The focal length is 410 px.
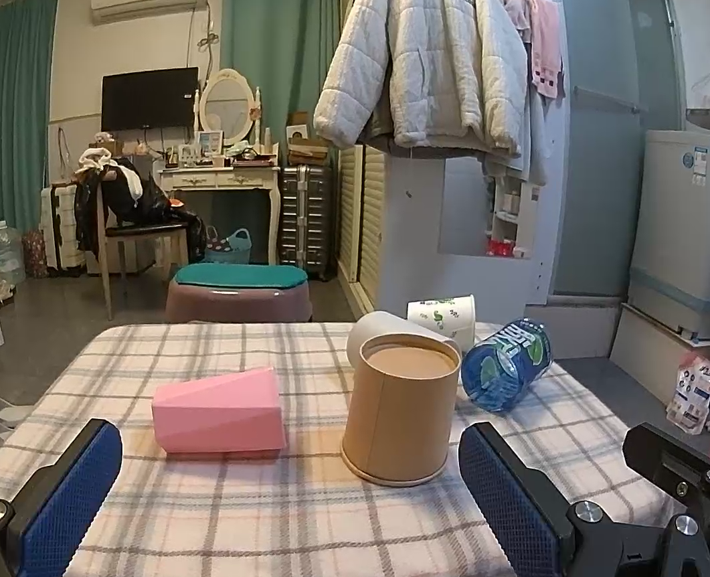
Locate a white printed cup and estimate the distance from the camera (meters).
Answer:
(442,318), 0.476 meters

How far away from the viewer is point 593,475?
279 millimetres

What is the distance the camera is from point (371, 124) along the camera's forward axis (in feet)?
3.85

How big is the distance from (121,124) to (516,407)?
3.00 meters

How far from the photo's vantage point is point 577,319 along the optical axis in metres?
1.65

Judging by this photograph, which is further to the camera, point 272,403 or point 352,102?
point 352,102

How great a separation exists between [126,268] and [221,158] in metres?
0.93

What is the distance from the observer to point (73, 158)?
2462 millimetres

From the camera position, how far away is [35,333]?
149.0cm

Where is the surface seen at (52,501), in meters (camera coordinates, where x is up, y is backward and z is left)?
(-0.044, -0.059, 0.060)

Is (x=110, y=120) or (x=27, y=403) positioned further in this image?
(x=110, y=120)

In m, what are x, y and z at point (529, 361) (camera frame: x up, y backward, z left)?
(-0.068, -0.374, -0.173)

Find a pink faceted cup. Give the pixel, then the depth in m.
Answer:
(221, 413), 0.268 m

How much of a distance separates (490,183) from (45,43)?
3375 millimetres

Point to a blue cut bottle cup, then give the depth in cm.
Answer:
(506, 363), 35.5 cm

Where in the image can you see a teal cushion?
(240,275)

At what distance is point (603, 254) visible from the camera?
1.59m

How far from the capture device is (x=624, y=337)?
1.62 meters

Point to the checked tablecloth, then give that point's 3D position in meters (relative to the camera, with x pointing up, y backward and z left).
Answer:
(278, 525), at (-0.150, -0.227, 0.044)

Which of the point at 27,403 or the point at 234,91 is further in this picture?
the point at 234,91

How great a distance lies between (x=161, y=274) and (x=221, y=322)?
1941 mm

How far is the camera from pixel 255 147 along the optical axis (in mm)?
2475

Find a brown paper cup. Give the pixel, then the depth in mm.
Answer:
(402, 411), 263 mm
